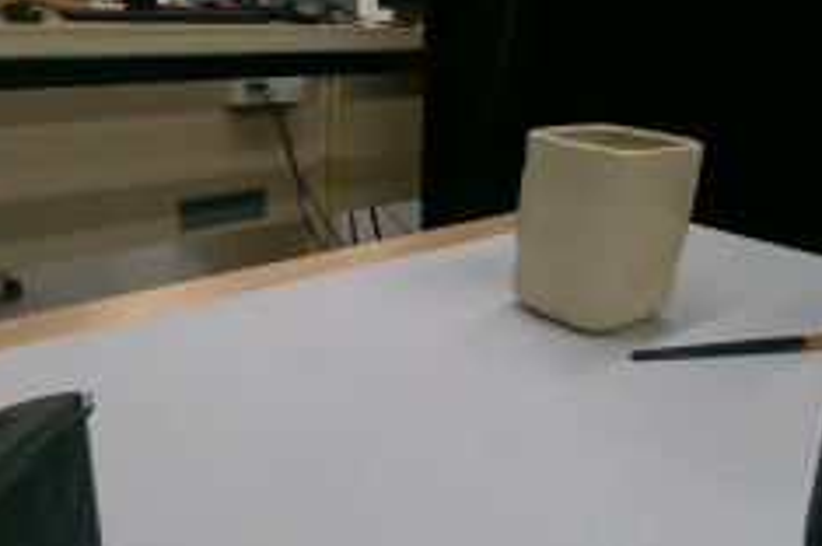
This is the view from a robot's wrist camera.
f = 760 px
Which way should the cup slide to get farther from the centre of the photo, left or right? Right
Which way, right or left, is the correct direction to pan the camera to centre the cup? Right
